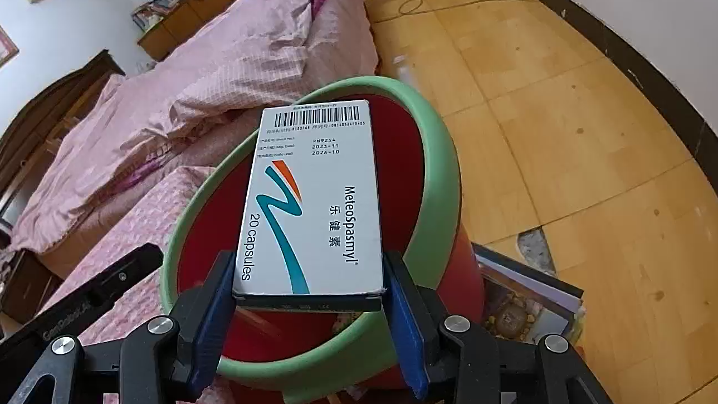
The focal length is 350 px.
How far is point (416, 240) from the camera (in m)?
0.159
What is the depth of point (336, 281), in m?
0.101
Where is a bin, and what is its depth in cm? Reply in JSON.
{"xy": [443, 145], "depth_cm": 18.2}
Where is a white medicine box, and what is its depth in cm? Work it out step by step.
Position in the image: (314, 201)
Edges: (242, 211), (379, 204)
Apparent span = √((379 - 242)² + (211 - 204)²) = 137 px
Actual span ≈ 4.8 cm
Distance from the camera = focal length · actual span / apparent span = 350 · 4.8 / 137 = 12.3 cm
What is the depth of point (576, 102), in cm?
78.6
